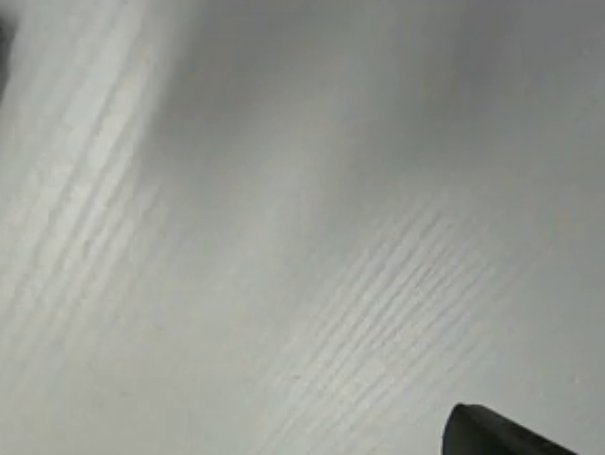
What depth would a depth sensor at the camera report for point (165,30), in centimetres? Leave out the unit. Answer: 19.9
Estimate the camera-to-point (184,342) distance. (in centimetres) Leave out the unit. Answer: 22.8
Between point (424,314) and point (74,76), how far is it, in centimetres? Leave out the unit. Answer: 10.8
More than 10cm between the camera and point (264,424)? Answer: yes
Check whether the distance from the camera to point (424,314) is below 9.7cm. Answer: no
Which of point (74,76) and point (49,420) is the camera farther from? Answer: point (49,420)
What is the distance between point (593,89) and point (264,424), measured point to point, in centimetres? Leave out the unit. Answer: 12.1
